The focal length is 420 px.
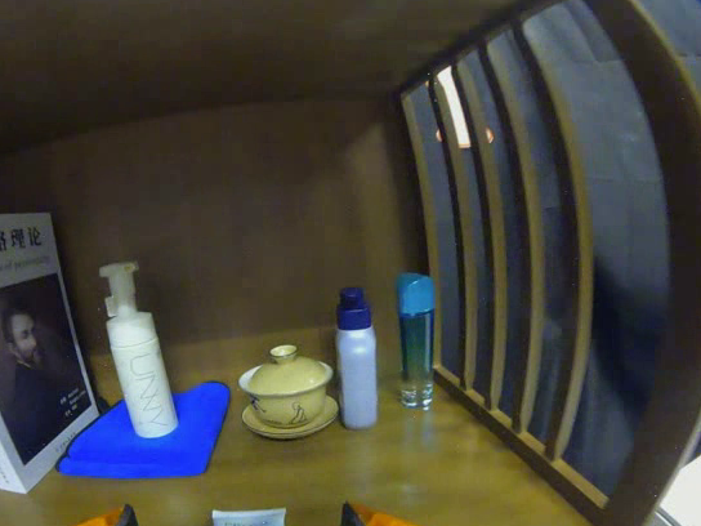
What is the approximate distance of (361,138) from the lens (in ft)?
1.528

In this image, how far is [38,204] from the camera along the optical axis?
37.9 centimetres

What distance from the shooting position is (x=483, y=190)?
320mm

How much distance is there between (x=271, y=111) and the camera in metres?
0.442

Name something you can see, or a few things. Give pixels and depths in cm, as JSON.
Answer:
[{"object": "slim blue-capped bottle", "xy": [415, 338], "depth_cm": 39.4}, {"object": "blue cap", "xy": [355, 313], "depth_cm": 35.3}, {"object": "saucer", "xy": [273, 432], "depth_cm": 33.1}, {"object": "wooden countertop", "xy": [376, 486], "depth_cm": 26.6}, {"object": "white pump bottle", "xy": [138, 357], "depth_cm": 31.9}, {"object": "folded blue cloth", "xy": [170, 457], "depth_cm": 27.8}]

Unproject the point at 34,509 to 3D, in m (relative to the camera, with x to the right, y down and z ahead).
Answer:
(-0.233, 0.213, 0.200)

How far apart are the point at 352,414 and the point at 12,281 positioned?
336 millimetres

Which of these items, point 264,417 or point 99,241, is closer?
point 264,417

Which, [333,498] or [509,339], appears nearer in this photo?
[333,498]

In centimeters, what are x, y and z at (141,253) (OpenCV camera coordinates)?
(-22.1, -1.8, 41.4)

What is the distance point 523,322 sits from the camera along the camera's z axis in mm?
289

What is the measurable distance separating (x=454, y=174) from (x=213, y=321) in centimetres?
30.3

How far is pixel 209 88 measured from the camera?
0.363 metres

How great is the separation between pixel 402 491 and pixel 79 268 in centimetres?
40.9

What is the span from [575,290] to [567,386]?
70 mm

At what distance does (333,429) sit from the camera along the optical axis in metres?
0.360

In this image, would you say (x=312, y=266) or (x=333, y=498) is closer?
(x=333, y=498)

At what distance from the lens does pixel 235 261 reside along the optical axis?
17.39 inches
